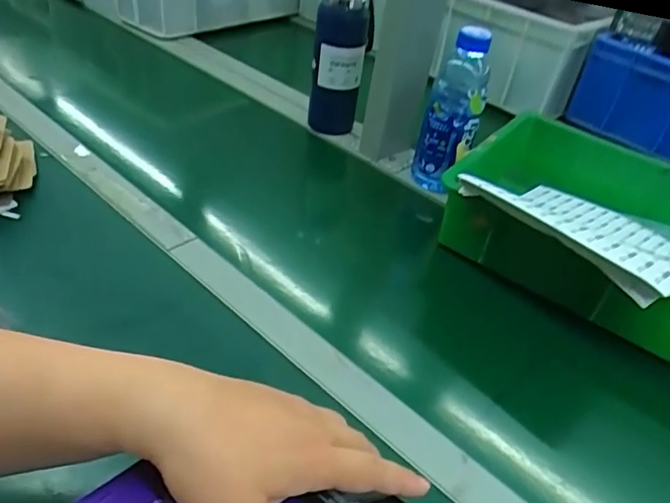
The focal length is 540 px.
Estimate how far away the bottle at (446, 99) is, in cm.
70.8
